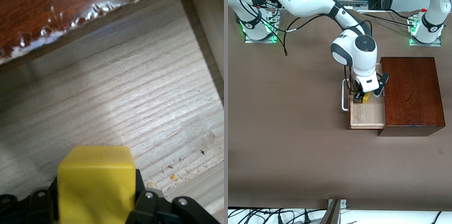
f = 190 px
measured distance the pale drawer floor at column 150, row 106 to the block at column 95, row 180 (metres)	0.09
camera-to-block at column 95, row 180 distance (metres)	0.11
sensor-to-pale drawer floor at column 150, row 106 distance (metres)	0.17
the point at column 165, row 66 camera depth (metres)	0.17
